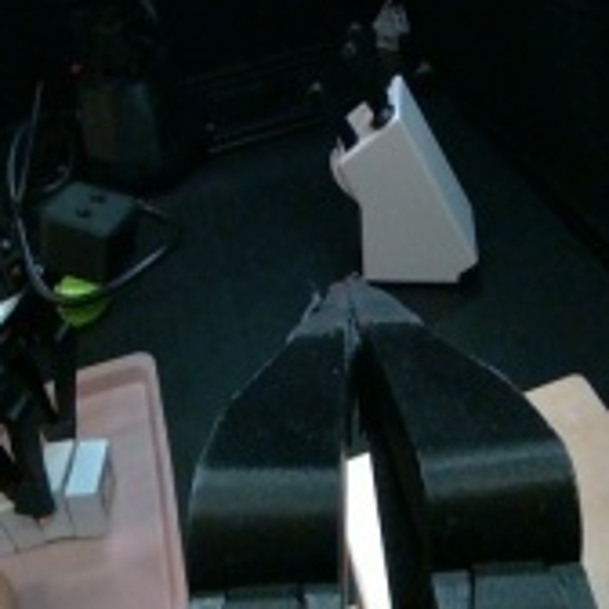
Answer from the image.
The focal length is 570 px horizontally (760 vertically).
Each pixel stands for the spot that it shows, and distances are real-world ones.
how far is it the point at (201, 534) to the point at (502, 607)
Tell me briefly.
Answer:
Straight line: 39mm.
What's the depth to the point at (273, 570)? Tell me briefly.
Answer:
About 74mm from the camera.
Distance of the point at (215, 599) relative to the point at (273, 570)? Tell me briefly.
Answer:
About 8mm apart.
